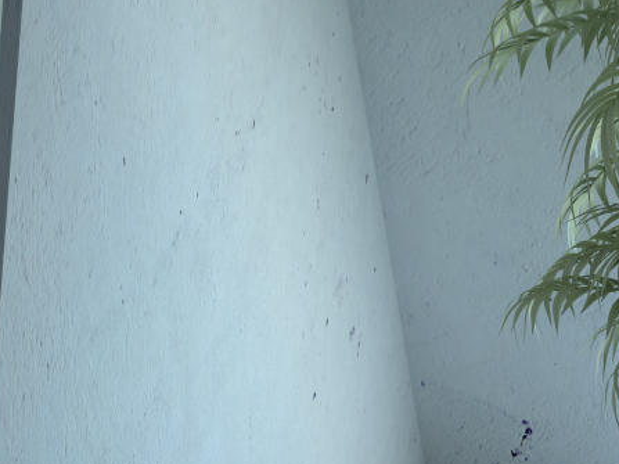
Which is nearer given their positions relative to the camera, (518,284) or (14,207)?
(14,207)

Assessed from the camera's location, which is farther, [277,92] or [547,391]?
[547,391]

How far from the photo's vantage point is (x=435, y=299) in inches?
126

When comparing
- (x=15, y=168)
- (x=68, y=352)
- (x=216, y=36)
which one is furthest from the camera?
(x=216, y=36)

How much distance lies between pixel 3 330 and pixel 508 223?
5.07ft

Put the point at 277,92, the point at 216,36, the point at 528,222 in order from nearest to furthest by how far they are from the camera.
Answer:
the point at 216,36 → the point at 277,92 → the point at 528,222

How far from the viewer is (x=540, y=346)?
124 inches

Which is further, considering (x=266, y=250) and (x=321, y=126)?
(x=321, y=126)

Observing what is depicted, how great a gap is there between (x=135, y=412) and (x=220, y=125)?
530 millimetres

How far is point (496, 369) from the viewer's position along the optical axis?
10.7 feet

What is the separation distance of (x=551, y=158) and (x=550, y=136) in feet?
0.20

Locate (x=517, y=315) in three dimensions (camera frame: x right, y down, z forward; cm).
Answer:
(28, 11, 165)

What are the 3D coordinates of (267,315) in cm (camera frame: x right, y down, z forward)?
(-8, 17, 249)

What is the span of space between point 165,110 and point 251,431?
76 centimetres

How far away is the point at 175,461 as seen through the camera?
2188 mm

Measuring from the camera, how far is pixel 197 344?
222 centimetres

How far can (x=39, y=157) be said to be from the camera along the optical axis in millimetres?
1710

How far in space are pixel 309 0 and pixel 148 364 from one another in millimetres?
867

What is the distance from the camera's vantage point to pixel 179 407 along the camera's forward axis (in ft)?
7.15

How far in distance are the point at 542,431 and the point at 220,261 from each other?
144cm

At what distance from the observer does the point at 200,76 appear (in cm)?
211

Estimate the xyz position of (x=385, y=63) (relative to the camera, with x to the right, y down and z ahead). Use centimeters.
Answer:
(17, -38, 276)

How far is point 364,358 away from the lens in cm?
306
